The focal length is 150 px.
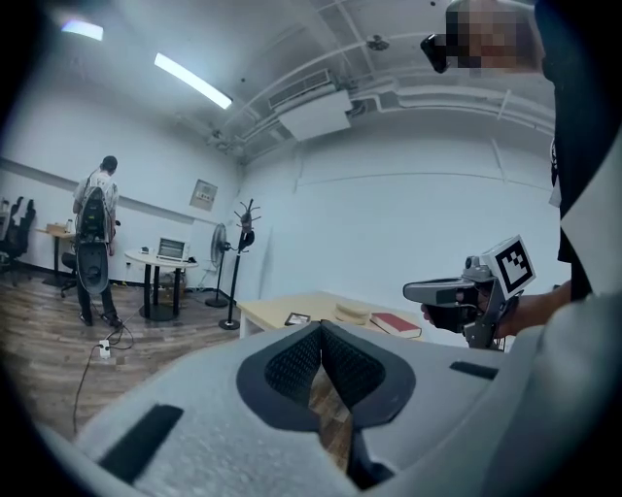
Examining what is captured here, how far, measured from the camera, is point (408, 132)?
1.337m

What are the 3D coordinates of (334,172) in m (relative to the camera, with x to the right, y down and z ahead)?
(0.255, -0.999, 1.787)

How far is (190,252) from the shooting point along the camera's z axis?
2382 mm

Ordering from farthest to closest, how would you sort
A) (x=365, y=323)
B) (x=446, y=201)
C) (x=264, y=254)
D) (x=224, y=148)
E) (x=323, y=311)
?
(x=224, y=148), (x=264, y=254), (x=446, y=201), (x=323, y=311), (x=365, y=323)

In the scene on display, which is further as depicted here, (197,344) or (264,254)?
(264,254)

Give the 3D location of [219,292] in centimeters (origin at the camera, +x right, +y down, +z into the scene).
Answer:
(-208.3, 96.3, 278.4)

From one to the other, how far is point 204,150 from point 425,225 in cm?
383.7

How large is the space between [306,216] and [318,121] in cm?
129.9

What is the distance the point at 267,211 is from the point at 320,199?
997mm

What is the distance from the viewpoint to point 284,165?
2.346 m

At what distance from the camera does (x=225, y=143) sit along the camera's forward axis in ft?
7.668

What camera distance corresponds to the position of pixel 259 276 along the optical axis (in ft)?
7.137

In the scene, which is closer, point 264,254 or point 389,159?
point 389,159

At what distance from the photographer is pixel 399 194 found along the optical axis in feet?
4.362

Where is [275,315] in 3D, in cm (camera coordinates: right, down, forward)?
(-21.0, 35.9, 72.3)

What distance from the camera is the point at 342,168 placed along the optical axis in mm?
1734

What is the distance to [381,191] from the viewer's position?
4.709 ft

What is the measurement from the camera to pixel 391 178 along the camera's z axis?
139.9cm

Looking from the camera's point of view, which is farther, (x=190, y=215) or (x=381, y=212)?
(x=190, y=215)

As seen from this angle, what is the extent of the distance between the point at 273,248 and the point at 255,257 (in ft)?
1.475

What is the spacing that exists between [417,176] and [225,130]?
326.8cm

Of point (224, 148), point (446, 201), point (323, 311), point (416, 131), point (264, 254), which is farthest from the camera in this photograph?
point (224, 148)

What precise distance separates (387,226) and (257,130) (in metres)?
2.625
